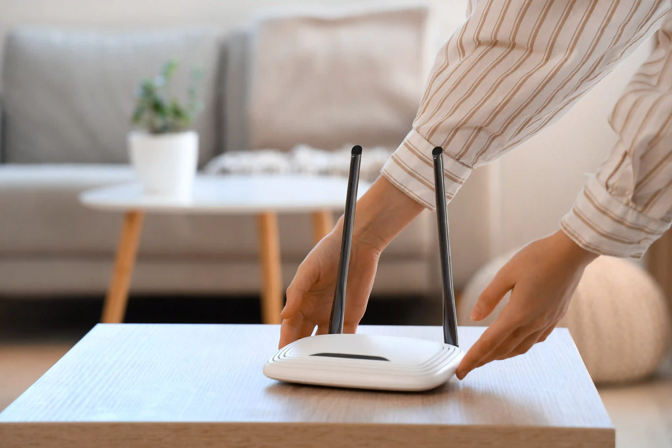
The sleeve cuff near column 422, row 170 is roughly 0.08 meters across.
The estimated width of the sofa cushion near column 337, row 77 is 0.41 meters.
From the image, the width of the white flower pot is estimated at 0.13 meters.
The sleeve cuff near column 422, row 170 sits 1.27 meters from the camera.
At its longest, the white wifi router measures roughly 0.26 meters.
